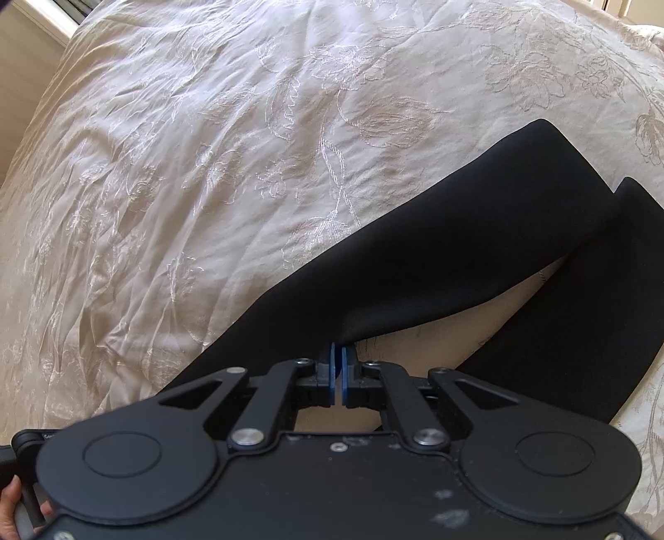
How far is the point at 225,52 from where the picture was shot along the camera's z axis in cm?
31.2

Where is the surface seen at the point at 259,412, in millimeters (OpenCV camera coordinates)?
(-19, 32, 65)

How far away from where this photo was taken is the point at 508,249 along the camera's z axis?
162mm

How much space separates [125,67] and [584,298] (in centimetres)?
81.6

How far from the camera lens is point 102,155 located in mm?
347

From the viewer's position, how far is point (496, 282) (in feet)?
0.55

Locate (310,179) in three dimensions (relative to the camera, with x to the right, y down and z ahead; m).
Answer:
(-0.024, -0.074, 0.231)

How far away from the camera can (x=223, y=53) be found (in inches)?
12.31

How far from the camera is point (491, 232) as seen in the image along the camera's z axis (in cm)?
16.4

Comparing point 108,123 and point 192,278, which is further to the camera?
point 108,123

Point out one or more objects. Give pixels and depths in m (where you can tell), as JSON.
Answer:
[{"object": "bedspread", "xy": [208, 166], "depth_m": 0.261}, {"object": "pants", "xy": [436, 258]}]

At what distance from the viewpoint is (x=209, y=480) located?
42mm

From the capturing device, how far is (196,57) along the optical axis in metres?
0.33

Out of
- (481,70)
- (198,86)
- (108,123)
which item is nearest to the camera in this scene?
(481,70)

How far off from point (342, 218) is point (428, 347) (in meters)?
0.10

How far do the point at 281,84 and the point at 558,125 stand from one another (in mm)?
254

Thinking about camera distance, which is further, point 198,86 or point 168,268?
point 198,86

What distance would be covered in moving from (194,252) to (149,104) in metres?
0.29
